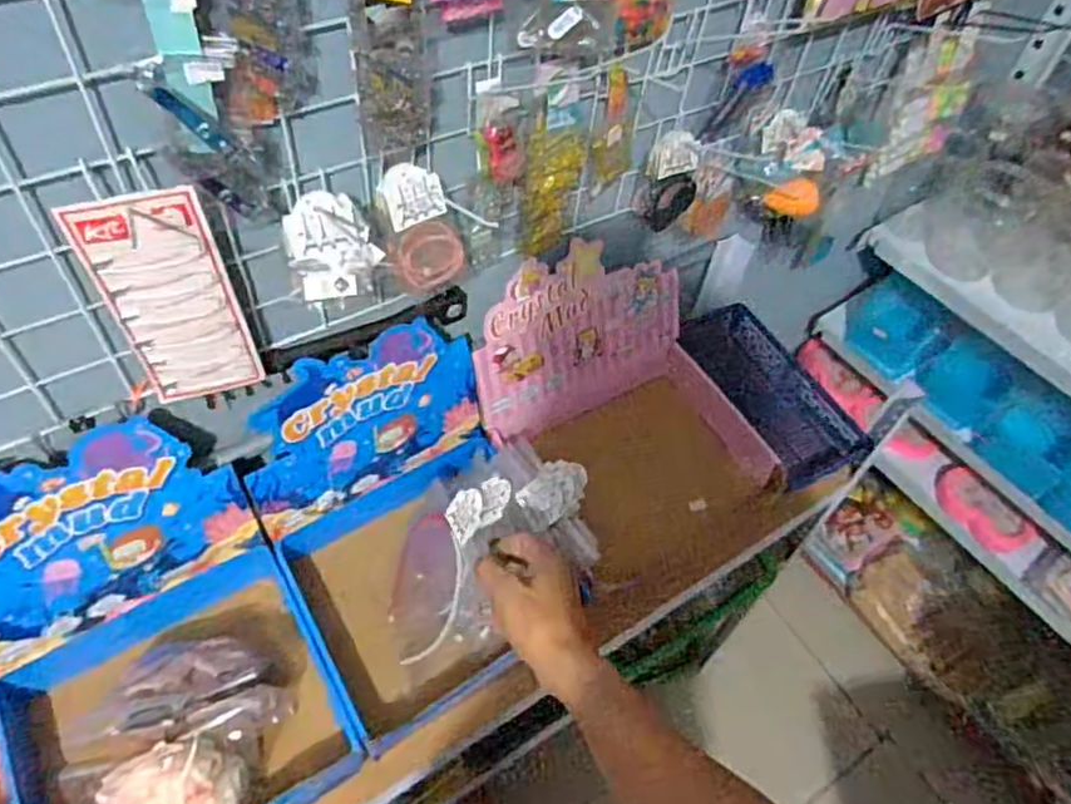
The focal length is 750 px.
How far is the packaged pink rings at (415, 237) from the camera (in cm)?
61.8
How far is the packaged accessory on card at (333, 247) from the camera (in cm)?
57.5
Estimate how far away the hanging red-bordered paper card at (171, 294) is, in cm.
56.0
